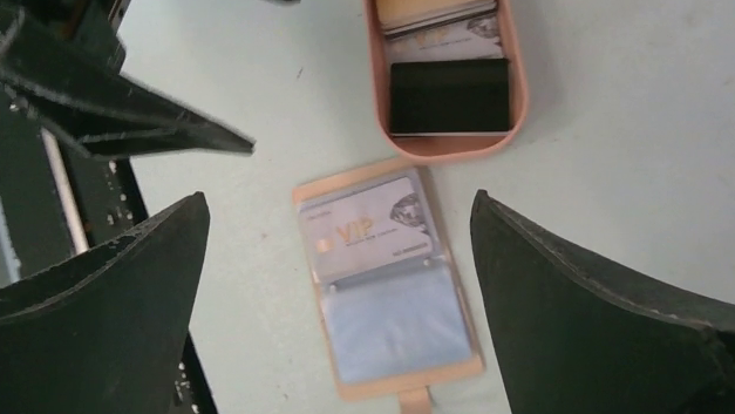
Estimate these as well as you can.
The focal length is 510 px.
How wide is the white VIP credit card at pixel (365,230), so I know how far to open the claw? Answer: roughly 5.4 centimeters
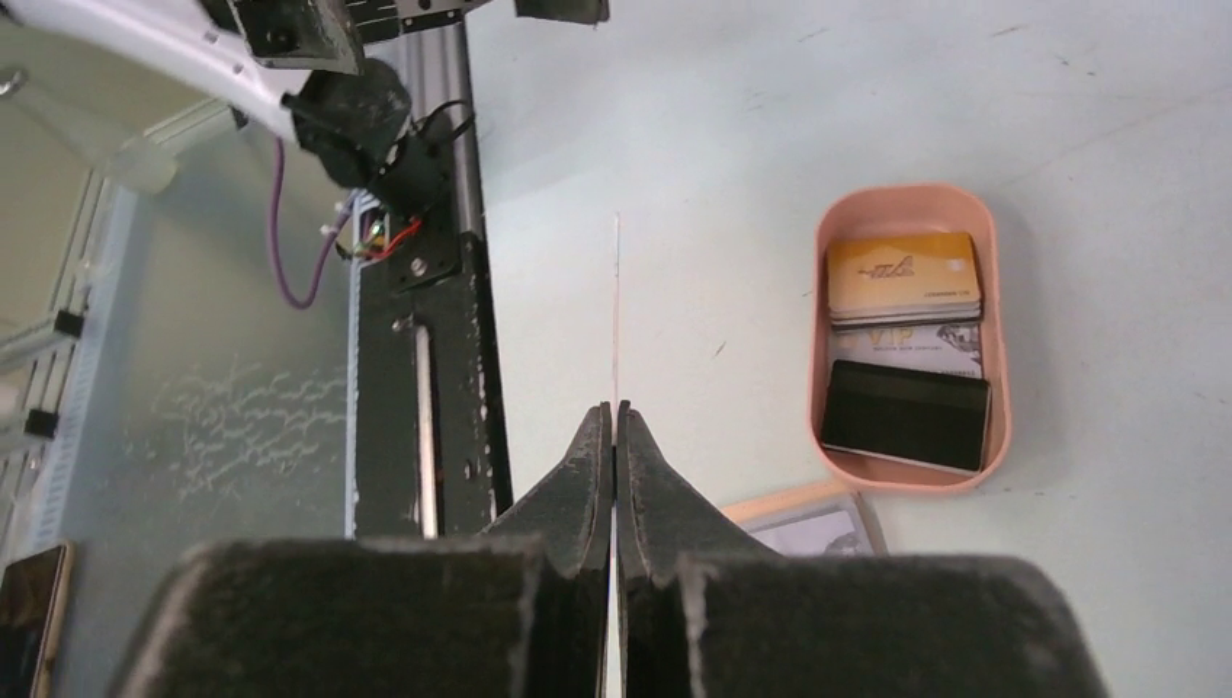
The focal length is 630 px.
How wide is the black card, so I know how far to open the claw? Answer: roughly 5.5 centimeters
